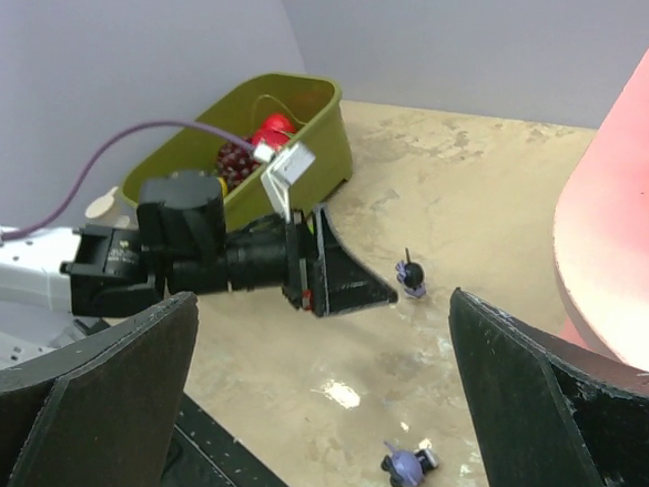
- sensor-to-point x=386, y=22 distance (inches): 32.3
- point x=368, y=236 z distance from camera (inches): 28.1
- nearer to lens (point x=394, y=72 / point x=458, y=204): point x=458, y=204
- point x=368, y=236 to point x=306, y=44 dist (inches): 21.2
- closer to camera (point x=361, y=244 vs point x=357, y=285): point x=357, y=285
